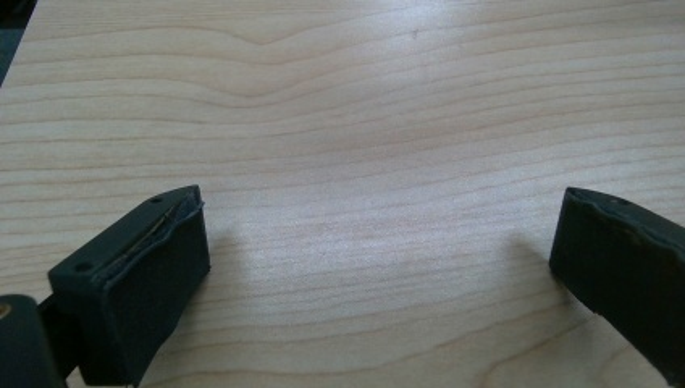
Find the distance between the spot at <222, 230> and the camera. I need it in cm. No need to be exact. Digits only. 10
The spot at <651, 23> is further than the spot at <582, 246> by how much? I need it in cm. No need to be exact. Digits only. 7
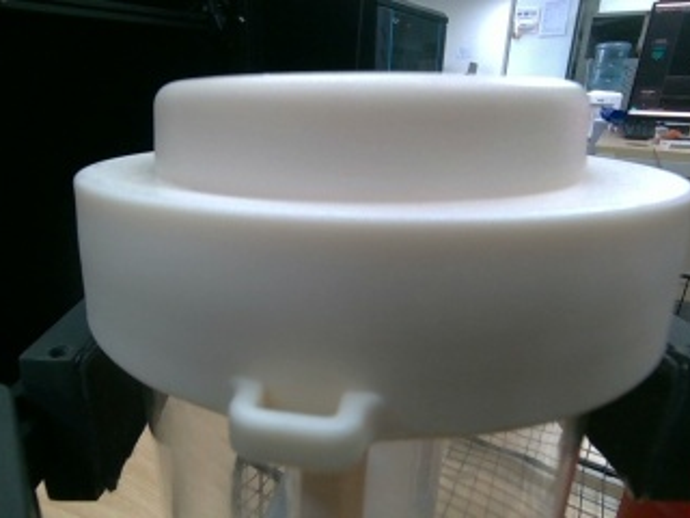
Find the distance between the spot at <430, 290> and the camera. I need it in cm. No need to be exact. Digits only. 4
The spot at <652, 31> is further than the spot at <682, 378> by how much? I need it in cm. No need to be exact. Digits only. 150
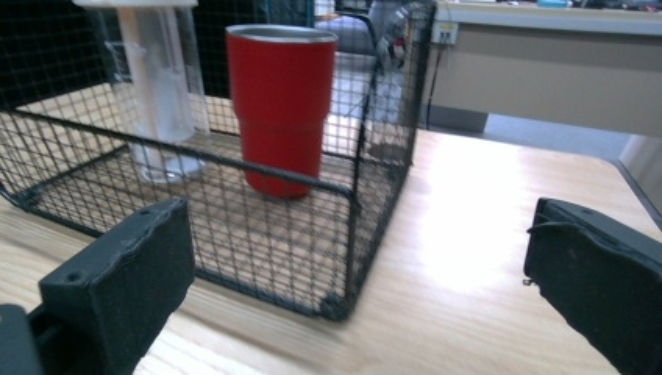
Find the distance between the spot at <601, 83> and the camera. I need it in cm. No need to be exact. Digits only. 129
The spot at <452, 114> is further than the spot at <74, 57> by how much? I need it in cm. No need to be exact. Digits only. 84
